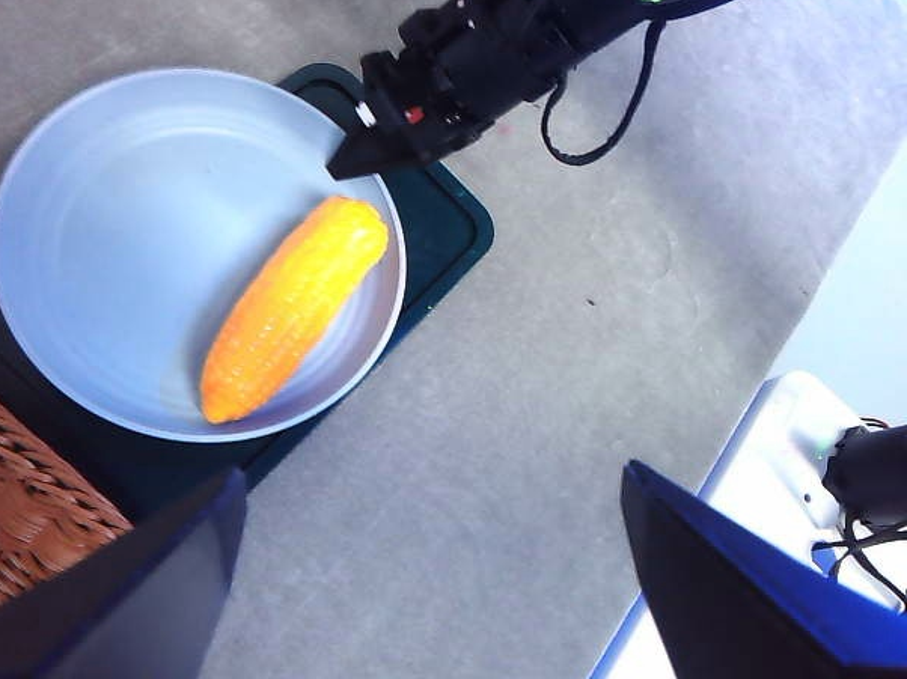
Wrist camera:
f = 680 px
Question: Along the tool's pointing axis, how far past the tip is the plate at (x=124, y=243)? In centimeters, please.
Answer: 25.1 cm

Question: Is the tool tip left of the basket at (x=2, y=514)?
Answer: No

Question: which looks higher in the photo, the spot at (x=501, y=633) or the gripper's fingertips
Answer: The gripper's fingertips

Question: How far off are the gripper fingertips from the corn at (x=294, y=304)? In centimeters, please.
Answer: 23.1 cm

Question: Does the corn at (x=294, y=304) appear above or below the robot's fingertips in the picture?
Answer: Above

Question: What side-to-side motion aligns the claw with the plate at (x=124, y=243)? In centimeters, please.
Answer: 16.7 cm left

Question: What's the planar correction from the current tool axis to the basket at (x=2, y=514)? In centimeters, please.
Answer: 18.4 cm left; 10.8 cm down

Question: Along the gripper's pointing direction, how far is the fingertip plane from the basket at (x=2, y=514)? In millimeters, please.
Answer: 138 mm

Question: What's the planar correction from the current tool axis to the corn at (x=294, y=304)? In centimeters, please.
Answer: 7.2 cm left; 4.2 cm down

